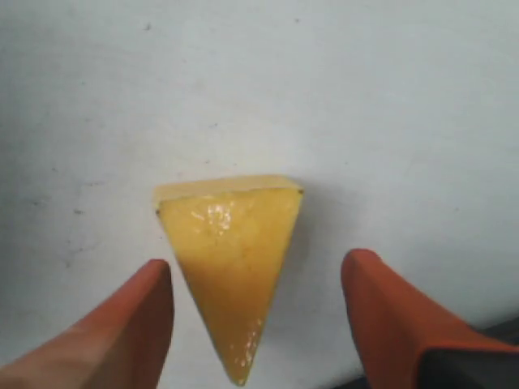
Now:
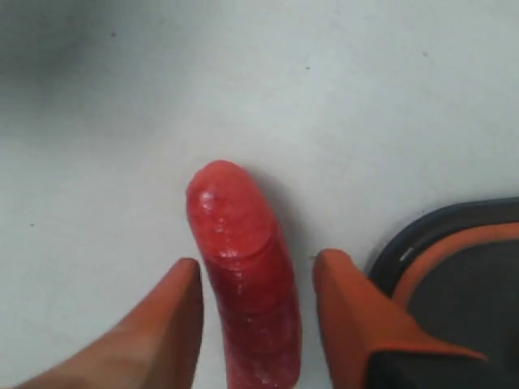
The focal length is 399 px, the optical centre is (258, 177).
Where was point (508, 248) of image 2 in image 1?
out of view
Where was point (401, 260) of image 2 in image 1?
out of view
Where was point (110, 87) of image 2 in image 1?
out of view
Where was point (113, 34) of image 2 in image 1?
out of view
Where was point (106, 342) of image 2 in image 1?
on the gripper
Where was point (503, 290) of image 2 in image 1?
out of view
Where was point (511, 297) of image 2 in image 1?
out of view
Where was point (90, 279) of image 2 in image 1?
out of view
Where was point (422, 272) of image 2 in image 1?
out of view
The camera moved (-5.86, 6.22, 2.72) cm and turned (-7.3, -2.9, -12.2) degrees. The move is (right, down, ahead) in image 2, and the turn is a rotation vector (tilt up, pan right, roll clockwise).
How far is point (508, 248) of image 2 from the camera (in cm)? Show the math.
In image 1: out of view, so can't triangulate
Depth by eye: about 16.3 cm
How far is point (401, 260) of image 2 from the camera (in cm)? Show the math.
In image 1: out of view, so can't triangulate
Depth by eye: about 14.7 cm
